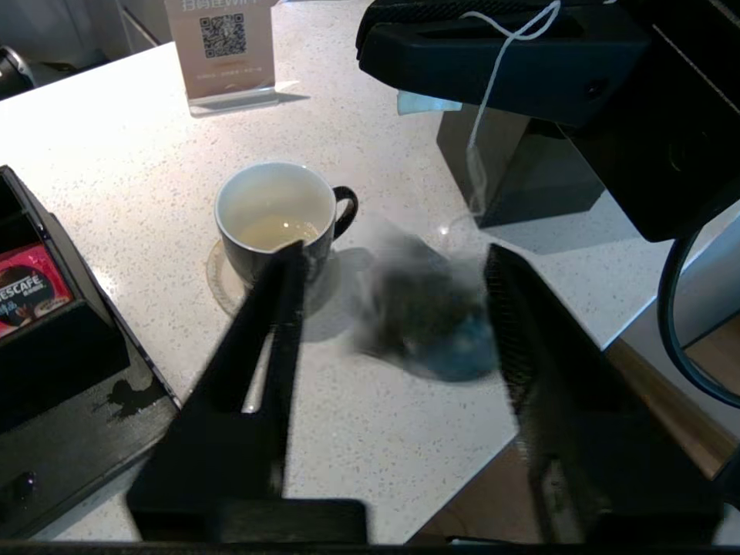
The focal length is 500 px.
- Which is farther away in this picture, the point at (731, 474) or the black cup seen at (276, 207)?
(1) the black cup seen at (276, 207)
(2) the point at (731, 474)
- 2
- camera to the point at (78, 334) distance pls
(1) 23.6 centimeters
(2) 36.4 centimeters
- 2
- What's the as-the-crow-flies distance from the black cup seen at (276, 207) to the point at (367, 256)?
(1) 20.8 centimeters
(2) 11.2 centimeters
- 2
